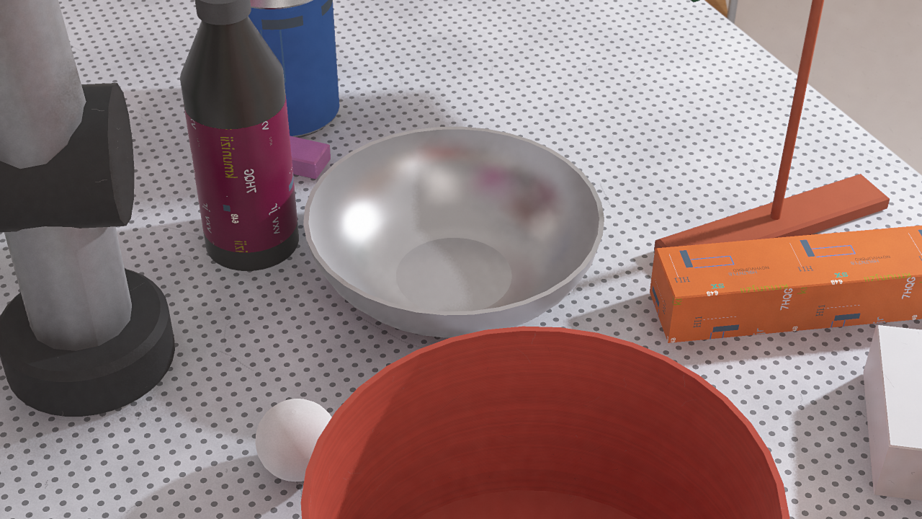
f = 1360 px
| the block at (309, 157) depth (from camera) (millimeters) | 907 |
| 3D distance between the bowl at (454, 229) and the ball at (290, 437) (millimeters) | 224 |
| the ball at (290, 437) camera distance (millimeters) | 686 |
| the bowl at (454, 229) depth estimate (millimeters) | 865 |
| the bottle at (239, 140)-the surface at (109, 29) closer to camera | bottle at (239, 140) |
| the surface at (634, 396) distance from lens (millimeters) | 643 |
